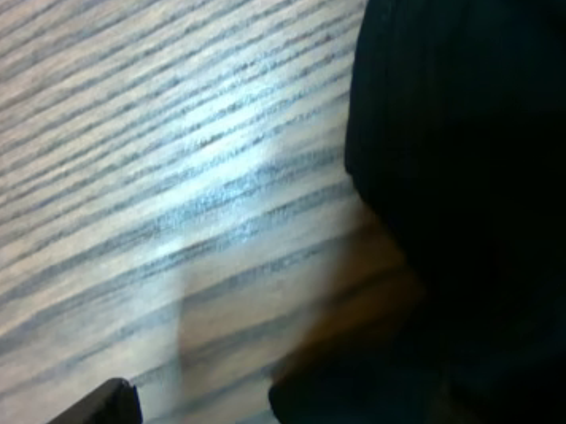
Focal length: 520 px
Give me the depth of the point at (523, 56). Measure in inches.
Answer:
4.0
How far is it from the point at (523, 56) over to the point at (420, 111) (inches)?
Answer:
0.9
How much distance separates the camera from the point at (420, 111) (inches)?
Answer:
4.1
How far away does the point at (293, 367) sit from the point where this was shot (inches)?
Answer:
4.6
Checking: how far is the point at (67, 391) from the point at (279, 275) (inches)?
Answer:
2.3
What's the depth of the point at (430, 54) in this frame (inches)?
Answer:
4.1
